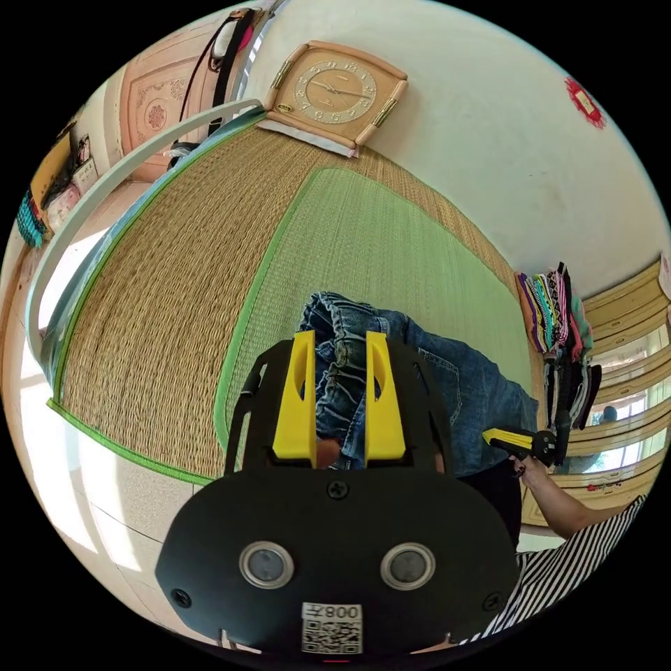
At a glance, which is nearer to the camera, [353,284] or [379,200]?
[353,284]

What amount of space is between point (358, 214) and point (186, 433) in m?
0.648

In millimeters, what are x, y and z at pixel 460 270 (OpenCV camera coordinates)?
(501, -286, 675)

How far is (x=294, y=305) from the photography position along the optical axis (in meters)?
0.355

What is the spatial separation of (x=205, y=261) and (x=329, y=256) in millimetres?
262

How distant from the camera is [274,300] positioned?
34.0 cm

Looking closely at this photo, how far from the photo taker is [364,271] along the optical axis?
455mm

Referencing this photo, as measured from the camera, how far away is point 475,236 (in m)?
0.883

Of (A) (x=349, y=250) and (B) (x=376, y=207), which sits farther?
(B) (x=376, y=207)

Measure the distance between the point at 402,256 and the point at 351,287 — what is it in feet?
0.782

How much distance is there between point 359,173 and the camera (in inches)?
22.76

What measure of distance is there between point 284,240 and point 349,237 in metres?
0.172

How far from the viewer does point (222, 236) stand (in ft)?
1.075

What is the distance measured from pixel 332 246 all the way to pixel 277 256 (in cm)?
13.9

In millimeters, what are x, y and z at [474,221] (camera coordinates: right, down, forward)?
(865, -755, 924)

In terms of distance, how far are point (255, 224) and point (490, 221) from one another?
1.351 m

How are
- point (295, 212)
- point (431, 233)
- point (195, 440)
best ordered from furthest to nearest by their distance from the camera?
point (431, 233)
point (295, 212)
point (195, 440)

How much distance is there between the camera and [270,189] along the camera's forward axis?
0.404 meters

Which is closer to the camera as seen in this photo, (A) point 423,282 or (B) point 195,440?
(B) point 195,440

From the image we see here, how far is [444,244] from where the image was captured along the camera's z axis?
0.670 m

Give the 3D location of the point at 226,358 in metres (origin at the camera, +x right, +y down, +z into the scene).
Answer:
(-0.174, 0.027, 0.281)

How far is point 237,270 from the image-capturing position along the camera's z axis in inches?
12.84

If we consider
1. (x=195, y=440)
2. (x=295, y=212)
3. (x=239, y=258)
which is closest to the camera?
(x=195, y=440)
